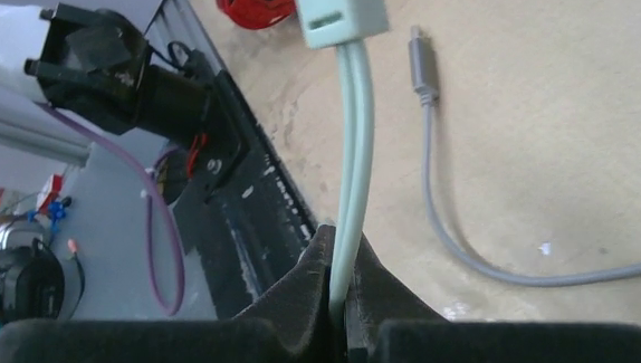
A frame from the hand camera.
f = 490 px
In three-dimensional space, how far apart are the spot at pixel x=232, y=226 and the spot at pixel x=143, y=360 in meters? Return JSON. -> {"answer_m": 0.377}
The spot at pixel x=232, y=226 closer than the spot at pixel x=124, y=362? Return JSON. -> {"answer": false}
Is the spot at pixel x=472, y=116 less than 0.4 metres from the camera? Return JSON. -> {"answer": true}
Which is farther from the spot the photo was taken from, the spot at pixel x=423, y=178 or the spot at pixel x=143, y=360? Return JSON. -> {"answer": "spot at pixel x=423, y=178"}
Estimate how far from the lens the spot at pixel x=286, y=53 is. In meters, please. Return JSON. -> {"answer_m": 0.429}
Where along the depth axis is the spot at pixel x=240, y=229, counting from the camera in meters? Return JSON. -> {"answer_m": 0.399}
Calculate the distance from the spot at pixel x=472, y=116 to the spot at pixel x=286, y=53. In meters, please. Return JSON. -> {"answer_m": 0.214}
